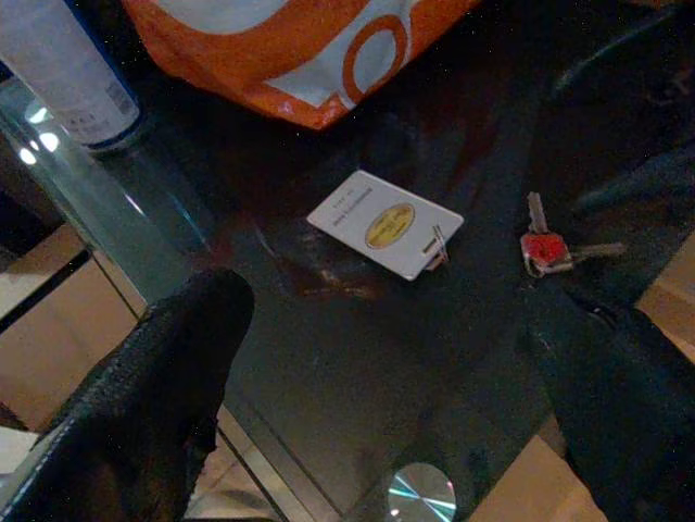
Between the spot at column 490, row 480 and the spot at column 288, row 324, the more distant from the lens is the spot at column 288, row 324.
Between the spot at column 613, row 235 and the spot at column 52, row 176, the more distant from the lens is the spot at column 52, row 176.
The estimated depth of the spot at column 103, row 247 from the camera is 12.5 inches.
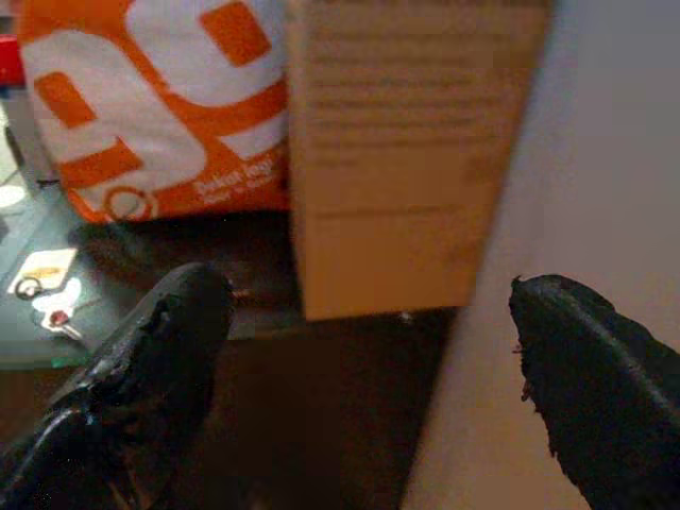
Between the spot at column 149, row 106 and the spot at column 370, row 275, the more distant from the lens is the spot at column 149, row 106.
Between the spot at column 138, row 323 and the spot at column 440, row 60, the more distant from the lens is the spot at column 440, row 60.
The estimated depth of the spot at column 353, row 175 from the camera is 13.2 inches.
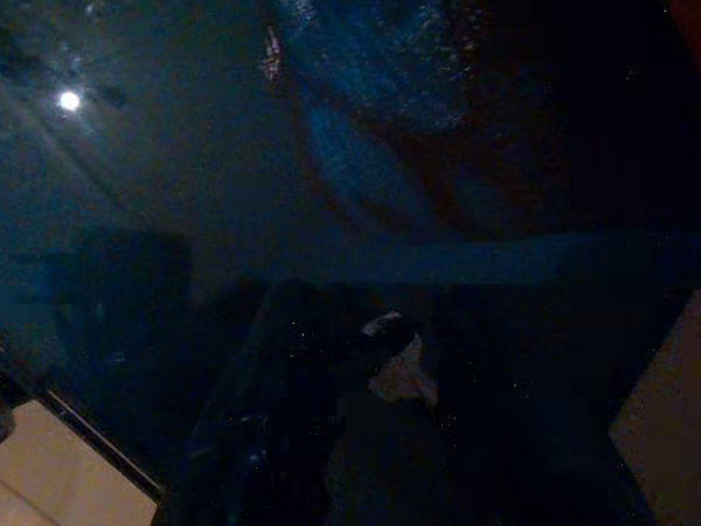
The estimated depth of the spot at column 300, row 337 from the camera is 3.2 inches.
